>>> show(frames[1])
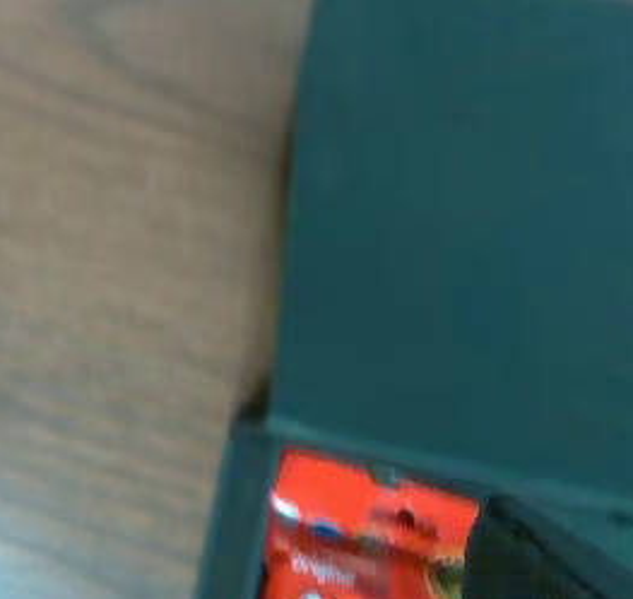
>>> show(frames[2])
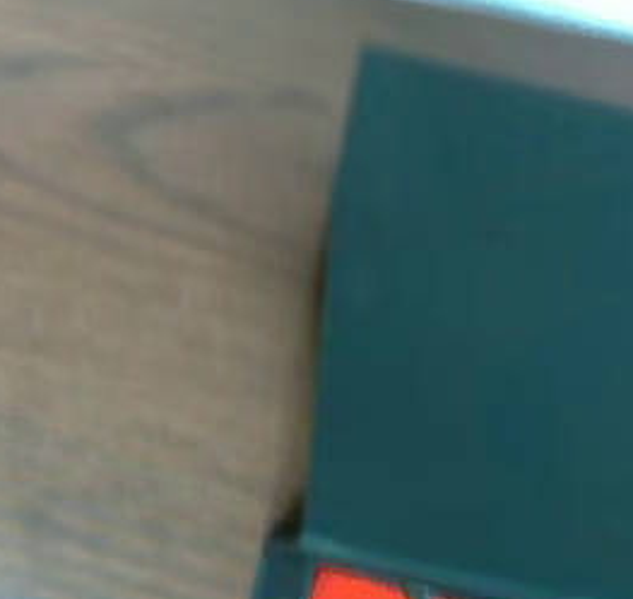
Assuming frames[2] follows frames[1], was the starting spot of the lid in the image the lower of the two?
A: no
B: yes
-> A
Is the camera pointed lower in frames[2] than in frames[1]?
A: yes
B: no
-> B
